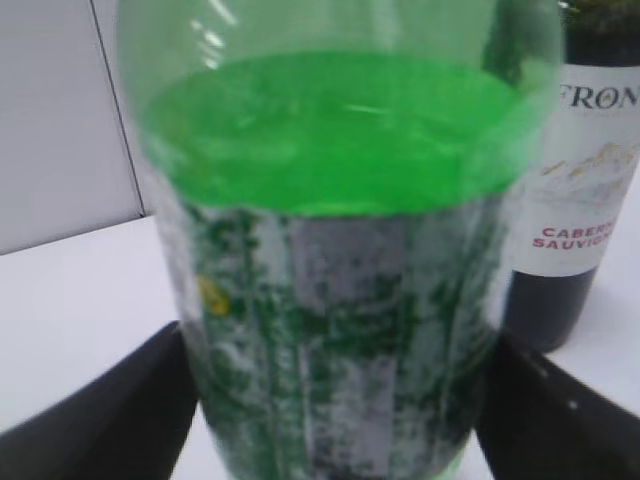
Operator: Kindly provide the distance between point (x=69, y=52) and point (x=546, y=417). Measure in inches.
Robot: 11.4 inches
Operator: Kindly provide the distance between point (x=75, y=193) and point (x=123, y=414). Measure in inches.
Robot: 10.6 inches
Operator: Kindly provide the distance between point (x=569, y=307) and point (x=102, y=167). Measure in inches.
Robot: 10.9 inches
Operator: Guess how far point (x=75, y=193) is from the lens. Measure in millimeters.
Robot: 313 millimeters
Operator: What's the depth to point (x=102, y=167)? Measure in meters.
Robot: 0.315 meters
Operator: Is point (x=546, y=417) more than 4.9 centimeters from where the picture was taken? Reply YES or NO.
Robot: YES
